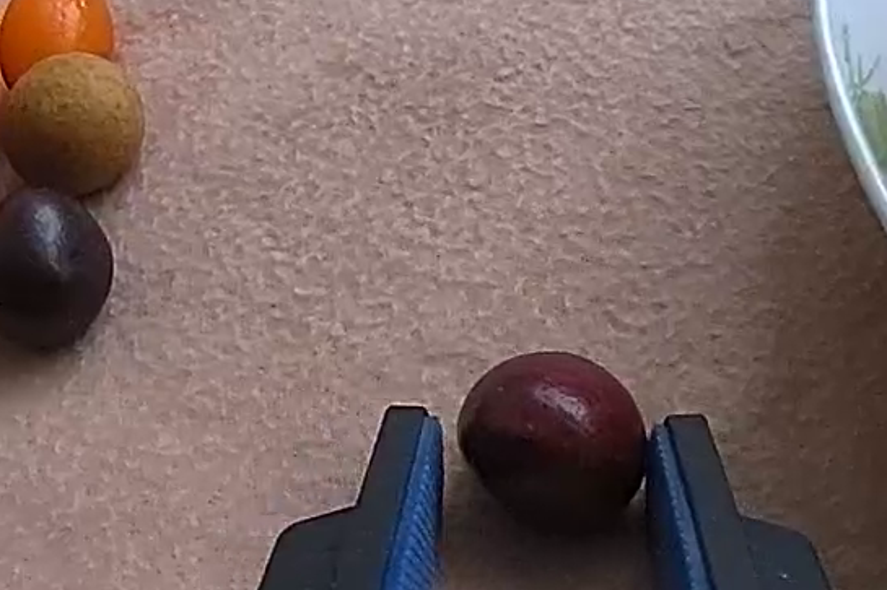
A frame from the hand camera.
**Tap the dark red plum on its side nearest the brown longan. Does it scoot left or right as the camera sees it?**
Right

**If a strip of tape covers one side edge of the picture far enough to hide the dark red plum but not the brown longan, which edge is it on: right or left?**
Right

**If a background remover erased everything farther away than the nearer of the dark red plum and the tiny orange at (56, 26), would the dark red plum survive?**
Yes

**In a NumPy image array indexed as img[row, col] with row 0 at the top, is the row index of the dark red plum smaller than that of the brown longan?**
No

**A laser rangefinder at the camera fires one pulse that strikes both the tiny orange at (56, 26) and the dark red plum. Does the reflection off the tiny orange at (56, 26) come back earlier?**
No

